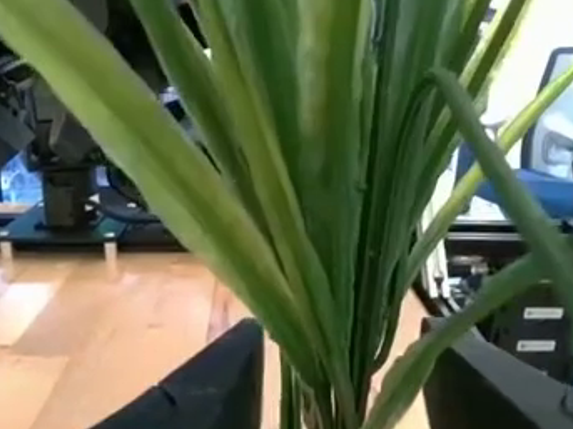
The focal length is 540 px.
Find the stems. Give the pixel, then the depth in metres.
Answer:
[308, 227], 0.096 metres

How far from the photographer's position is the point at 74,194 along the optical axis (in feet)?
1.887

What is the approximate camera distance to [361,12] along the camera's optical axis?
0.087 meters

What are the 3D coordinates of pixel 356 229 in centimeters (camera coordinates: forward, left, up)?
(9.9, -1.3, -0.3)

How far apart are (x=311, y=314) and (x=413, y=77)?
4.5 centimetres

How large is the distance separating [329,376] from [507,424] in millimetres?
39

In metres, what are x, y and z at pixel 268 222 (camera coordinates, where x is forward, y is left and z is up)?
(0.094, 0.003, -0.002)

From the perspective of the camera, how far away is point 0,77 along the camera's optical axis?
0.293m

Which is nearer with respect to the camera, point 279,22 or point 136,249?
point 279,22

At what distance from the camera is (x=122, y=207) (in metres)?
0.623

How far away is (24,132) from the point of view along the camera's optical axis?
0.991 ft

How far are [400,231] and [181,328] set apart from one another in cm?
36.2

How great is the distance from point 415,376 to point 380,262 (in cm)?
2.2

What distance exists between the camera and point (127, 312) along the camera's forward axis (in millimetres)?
458

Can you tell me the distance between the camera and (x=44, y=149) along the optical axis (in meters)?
0.533

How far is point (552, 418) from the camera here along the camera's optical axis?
0.211ft

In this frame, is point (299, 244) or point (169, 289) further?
point (169, 289)

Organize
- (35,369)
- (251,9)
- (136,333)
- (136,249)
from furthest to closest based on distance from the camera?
(136,249) > (136,333) > (35,369) > (251,9)
